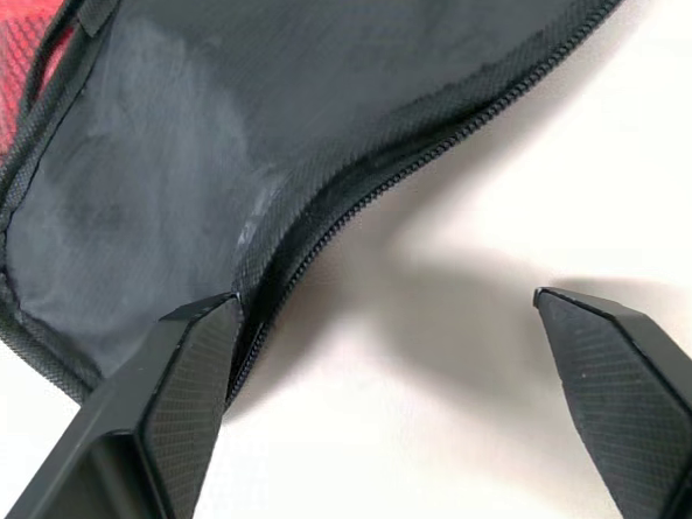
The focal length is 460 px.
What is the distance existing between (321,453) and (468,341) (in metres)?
0.050

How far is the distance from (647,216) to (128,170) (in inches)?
5.48

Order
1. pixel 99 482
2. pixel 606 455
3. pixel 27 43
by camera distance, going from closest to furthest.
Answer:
pixel 99 482 < pixel 606 455 < pixel 27 43

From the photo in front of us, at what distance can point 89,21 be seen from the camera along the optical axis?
0.487ft

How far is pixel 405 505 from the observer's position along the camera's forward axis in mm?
115

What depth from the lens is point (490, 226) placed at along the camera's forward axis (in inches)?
4.50

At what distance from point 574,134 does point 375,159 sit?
0.050 meters

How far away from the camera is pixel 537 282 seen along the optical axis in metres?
0.112

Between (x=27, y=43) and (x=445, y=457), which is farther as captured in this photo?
(x=27, y=43)

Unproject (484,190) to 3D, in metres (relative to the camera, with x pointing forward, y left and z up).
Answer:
(0.115, -0.034, 0.017)

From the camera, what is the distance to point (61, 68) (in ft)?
0.485

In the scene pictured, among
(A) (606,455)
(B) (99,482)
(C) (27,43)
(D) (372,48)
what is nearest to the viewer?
(B) (99,482)

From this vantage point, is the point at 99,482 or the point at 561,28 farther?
the point at 561,28

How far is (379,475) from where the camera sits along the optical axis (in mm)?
118

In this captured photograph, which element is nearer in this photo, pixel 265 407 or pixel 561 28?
pixel 561 28

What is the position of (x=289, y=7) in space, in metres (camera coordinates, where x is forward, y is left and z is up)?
(0.117, 0.014, 0.065)

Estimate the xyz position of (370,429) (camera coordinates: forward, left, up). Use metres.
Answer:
(0.121, -0.006, -0.045)

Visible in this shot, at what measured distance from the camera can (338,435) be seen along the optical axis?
0.123 metres

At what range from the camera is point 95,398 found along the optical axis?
0.063 metres

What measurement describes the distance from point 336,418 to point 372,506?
0.024 m

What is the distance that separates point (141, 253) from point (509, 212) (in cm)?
10.0

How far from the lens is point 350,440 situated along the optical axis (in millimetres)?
122

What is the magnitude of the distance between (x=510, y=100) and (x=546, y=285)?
0.044m
